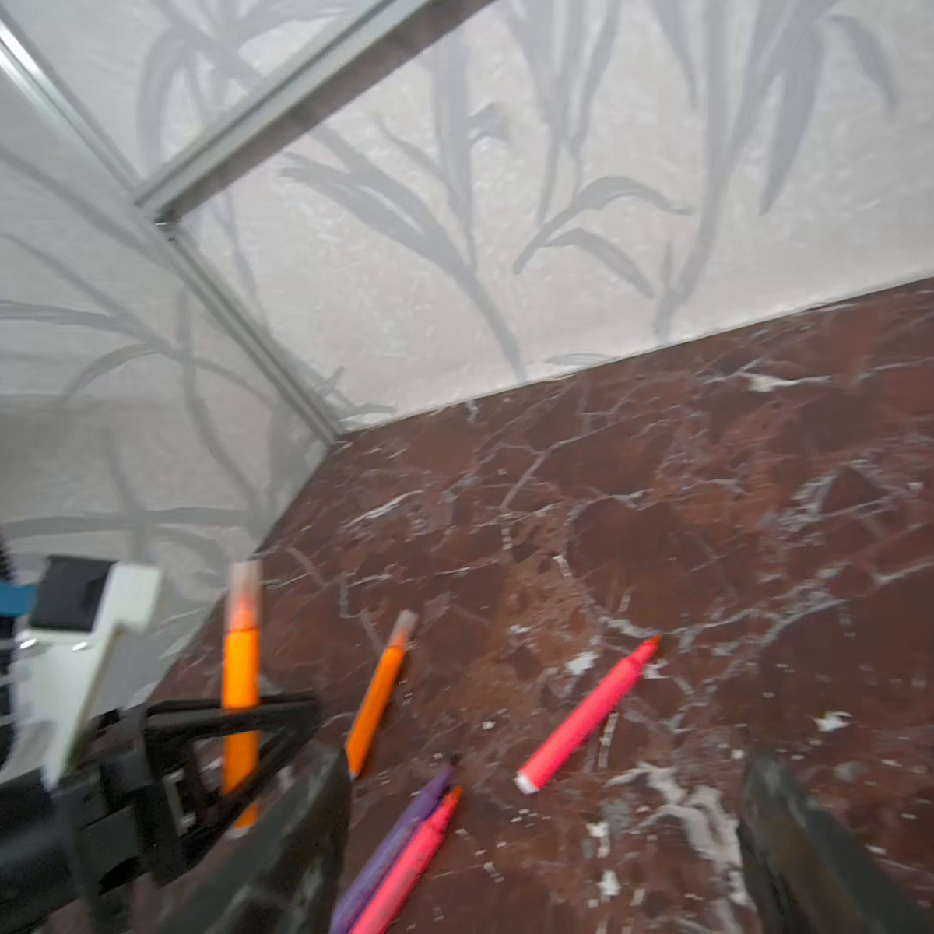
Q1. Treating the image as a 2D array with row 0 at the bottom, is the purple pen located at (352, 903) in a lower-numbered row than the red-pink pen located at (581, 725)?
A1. yes

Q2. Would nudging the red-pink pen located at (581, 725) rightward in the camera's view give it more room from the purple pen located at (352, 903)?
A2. yes

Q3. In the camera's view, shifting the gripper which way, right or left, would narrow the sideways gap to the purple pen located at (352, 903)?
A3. left

